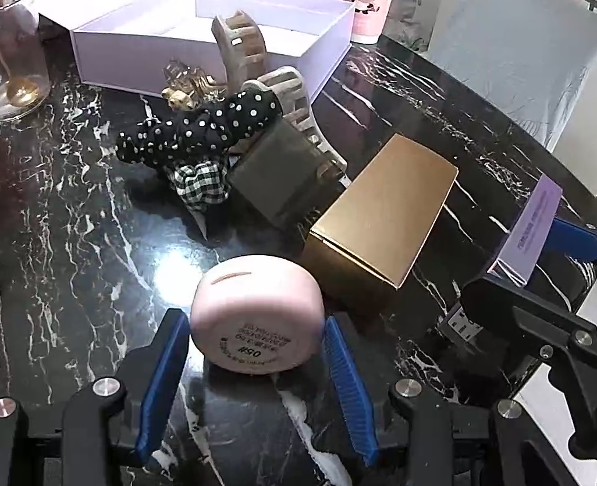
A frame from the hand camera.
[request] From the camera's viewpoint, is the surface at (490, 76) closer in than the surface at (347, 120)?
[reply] No
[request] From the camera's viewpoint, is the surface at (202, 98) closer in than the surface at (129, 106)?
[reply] Yes
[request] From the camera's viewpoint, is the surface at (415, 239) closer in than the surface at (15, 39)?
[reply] Yes
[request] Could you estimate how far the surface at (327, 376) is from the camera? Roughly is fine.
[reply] Around 15 centimeters.
